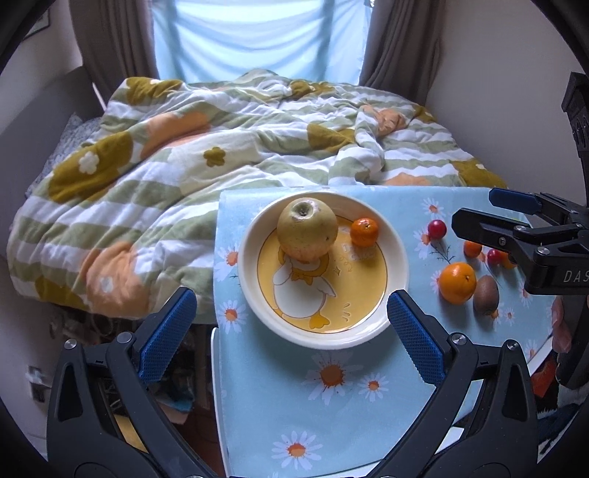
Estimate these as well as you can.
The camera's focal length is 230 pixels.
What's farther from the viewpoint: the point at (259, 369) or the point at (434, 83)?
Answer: the point at (434, 83)
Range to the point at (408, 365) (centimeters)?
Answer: 20.7 centimetres
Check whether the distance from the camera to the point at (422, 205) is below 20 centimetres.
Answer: no
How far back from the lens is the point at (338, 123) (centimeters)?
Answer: 80.6 centimetres
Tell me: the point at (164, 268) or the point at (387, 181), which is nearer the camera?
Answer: the point at (164, 268)
